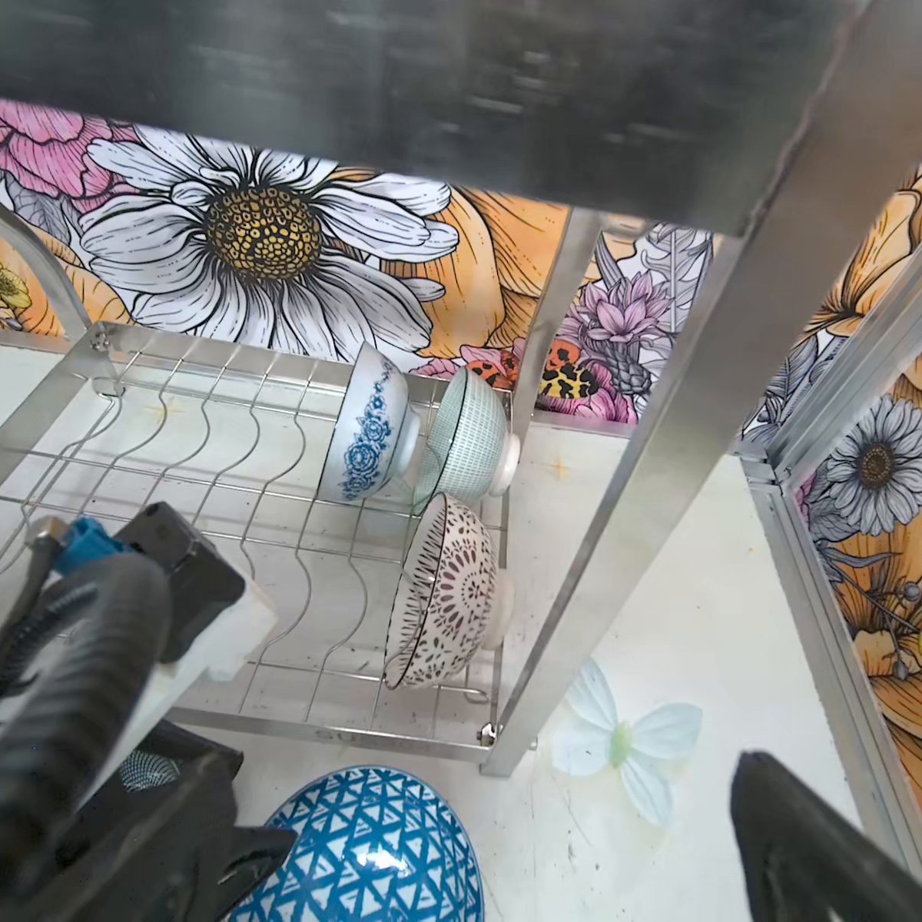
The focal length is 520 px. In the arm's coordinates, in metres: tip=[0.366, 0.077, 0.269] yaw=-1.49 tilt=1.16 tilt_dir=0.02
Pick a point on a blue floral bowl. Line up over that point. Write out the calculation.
Blue floral bowl: at (382, 859)
Where the gripper would land: (425, 882)
Error right in the picture ≈ -0.020 m
Error up in the picture ≈ 0.008 m
Picture right, in the arm's axes = (cos(yaw), sin(yaw)) = (cos(-1.49), sin(-1.49)) = (0.081, -0.997)
Picture up, in the arm's axes = (-sin(yaw), cos(yaw)) = (0.997, 0.081)
Move = error right × picture right + error up × picture up = -0.020 × (0.081, -0.997) + 0.008 × (0.997, 0.081) = (0.006, 0.021) m
New position = tip + move = (0.366, 0.077) + (0.006, 0.021) = (0.372, 0.098) m
Length of the move = √(0.006² + 0.021²) = 0.022 m
Already lined up (within 0.02 m)? 0.022 ≥ 0.02, so no
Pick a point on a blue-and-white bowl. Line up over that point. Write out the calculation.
Blue-and-white bowl: at (376, 430)
Where the gripper would land: (425, 882)
Error right in the picture ≈ -0.049 m
Error up in the picture ≈ 0.231 m
Picture right, in the arm's axes = (cos(yaw), sin(yaw)) = (cos(-1.49), sin(-1.49)) = (0.081, -0.997)
Picture up, in the arm's axes = (-sin(yaw), cos(yaw)) = (0.997, 0.081)
Move = error right × picture right + error up × picture up = -0.049 × (0.081, -0.997) + 0.231 × (0.997, 0.081) = (0.226, 0.068) m
New position = tip + move = (0.366, 0.077) + (0.226, 0.068) = (0.592, 0.145) m
Length of the move = √(0.226² + 0.068²) = 0.236 m
Already lined up (within 0.02 m)? 0.236 ≥ 0.02, so no
